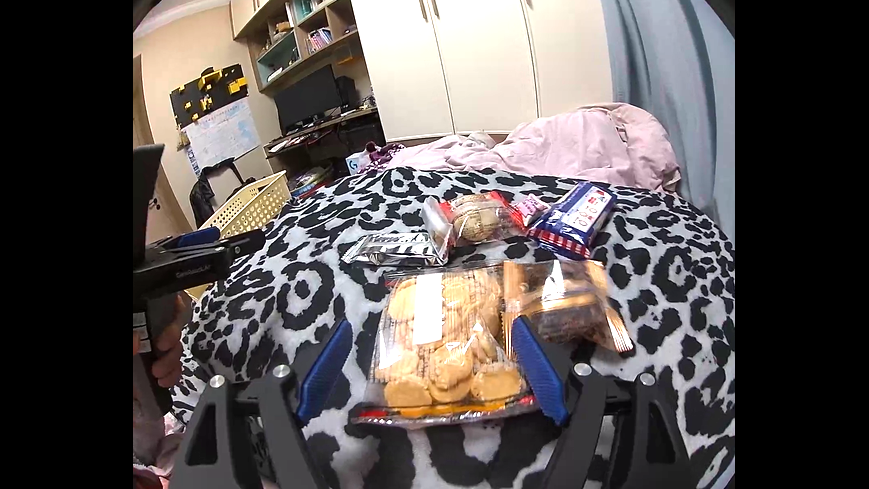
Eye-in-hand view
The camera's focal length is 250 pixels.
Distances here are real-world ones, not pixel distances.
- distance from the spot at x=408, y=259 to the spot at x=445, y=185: 14.2 centimeters.
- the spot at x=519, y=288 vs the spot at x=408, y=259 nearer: The spot at x=519, y=288.
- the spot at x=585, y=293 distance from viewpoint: 11.2 centimeters.
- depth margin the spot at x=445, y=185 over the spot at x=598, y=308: 20.0 centimeters.
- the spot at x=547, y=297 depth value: 11.6 centimeters.
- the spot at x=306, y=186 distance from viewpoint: 167.1 centimeters.
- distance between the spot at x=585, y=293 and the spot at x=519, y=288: 3.8 centimeters.
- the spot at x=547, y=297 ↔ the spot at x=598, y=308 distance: 3.0 centimeters.
